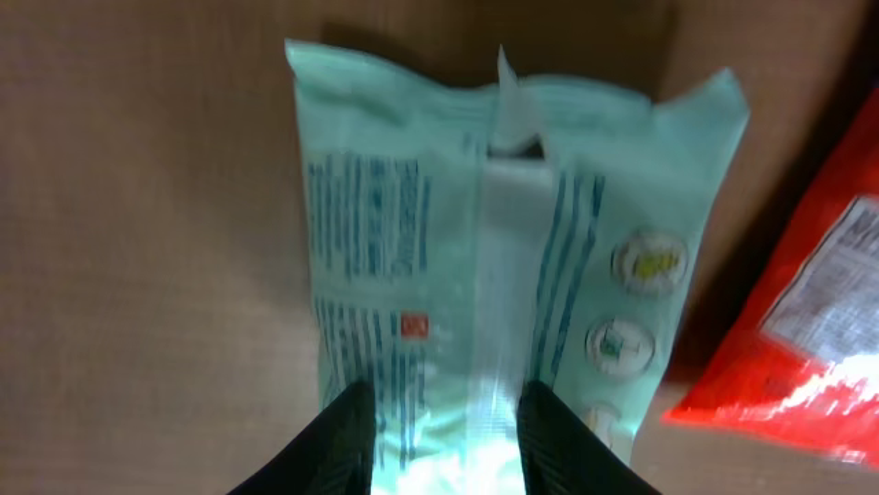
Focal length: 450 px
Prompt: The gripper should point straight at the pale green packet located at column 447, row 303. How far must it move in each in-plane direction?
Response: 0in right; 1in up

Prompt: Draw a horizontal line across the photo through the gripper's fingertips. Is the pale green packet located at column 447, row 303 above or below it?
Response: above

